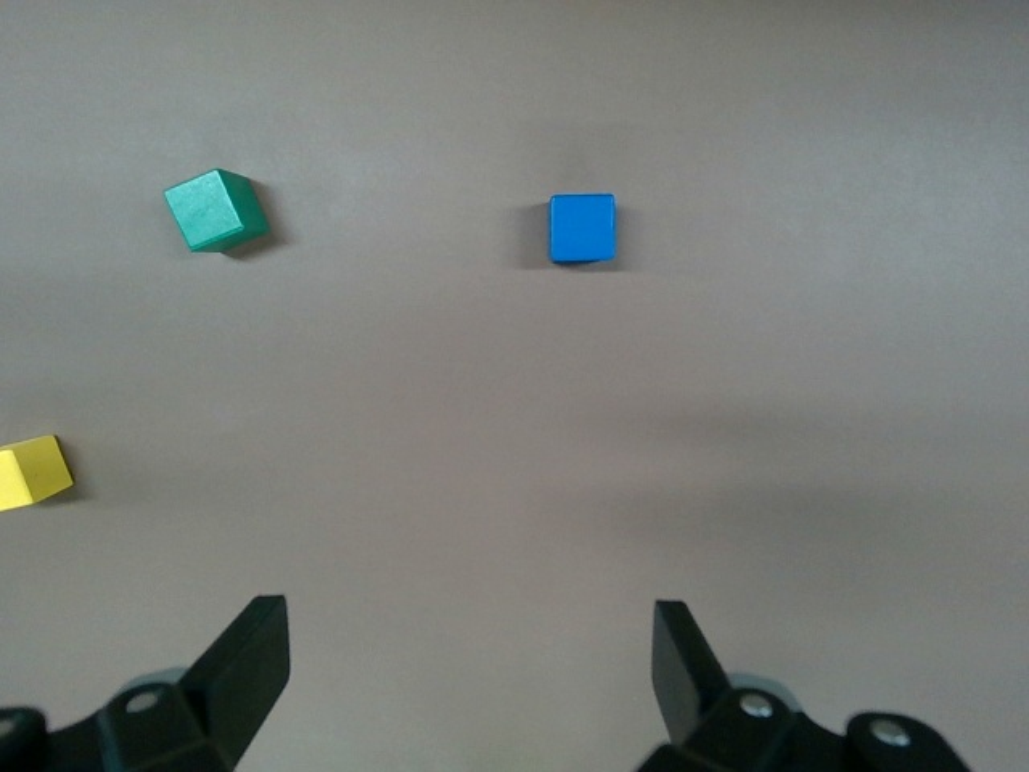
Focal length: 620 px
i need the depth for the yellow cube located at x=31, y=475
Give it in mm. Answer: 529 millimeters.
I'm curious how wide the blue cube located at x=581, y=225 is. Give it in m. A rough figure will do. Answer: 0.05 meters.
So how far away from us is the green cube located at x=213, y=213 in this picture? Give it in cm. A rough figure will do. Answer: 48 centimeters.
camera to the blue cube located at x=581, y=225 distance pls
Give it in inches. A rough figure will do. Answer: 19 inches.
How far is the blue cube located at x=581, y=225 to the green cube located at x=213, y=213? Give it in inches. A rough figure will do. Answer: 11 inches.
